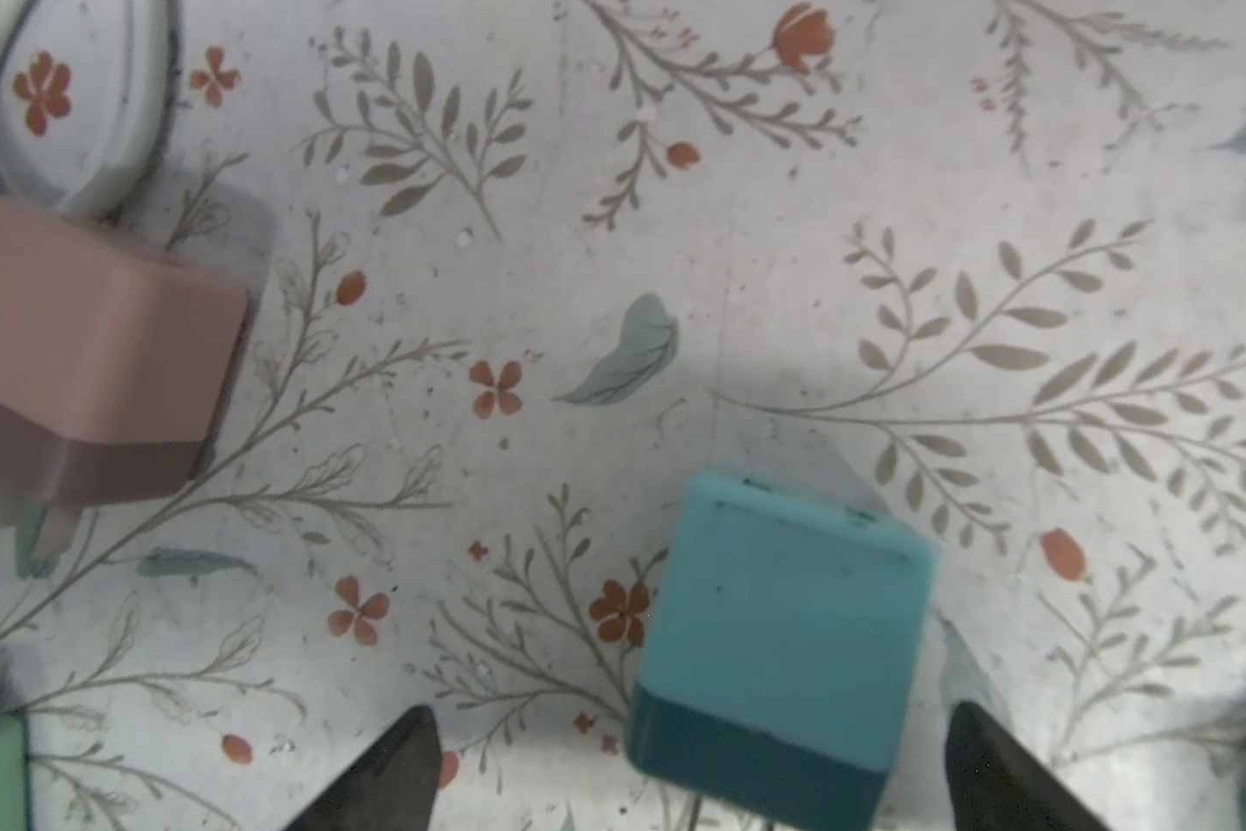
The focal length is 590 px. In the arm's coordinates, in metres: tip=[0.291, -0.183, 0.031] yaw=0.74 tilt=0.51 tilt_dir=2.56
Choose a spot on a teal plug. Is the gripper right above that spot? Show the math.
Teal plug: pixel (777, 659)
Spot straight below the gripper: (686, 743)
Offset right in the image ≈ 0.014 m
Offset up in the image ≈ 0.014 m
Image right, in the arm's axes = (cos(yaw), sin(yaw)) = (cos(0.74), sin(0.74)) = (0.738, 0.674)
Image up, in the arm's axes = (-sin(yaw), cos(yaw)) = (-0.674, 0.738)
Move = offset right × image right + offset up × image up = 0.014 × (0.738, 0.674) + 0.014 × (-0.674, 0.738) = (0.001, 0.020) m
New position = tip + move = (0.291, -0.183) + (0.001, 0.020) = (0.292, -0.163) m
Length of the move = √(0.001² + 0.020²) = 0.02002 m
Lined up (within 0.02 m)? 0.02002 ≥ 0.02, so no
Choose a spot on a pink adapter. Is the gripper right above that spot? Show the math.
Pink adapter: pixel (73, 354)
Spot straight below the gripper: (686, 743)
Offset right in the image ≈ -0.110 m
Offset up in the image ≈ 0.060 m
Image right, in the arm's axes = (cos(yaw), sin(yaw)) = (cos(0.74), sin(0.74)) = (0.738, 0.674)
Image up, in the arm's axes = (-sin(yaw), cos(yaw)) = (-0.674, 0.738)
Move = offset right × image right + offset up × image up = -0.110 × (0.738, 0.674) + 0.060 × (-0.674, 0.738) = (-0.122, -0.030) m
New position = tip + move = (0.291, -0.183) + (-0.122, -0.030) = (0.169, -0.213) m
Length of the move = √((-0.122)² + (-0.030)²) = 0.126 m
Lined up (within 0.02 m)? 0.126 ≥ 0.02, so no
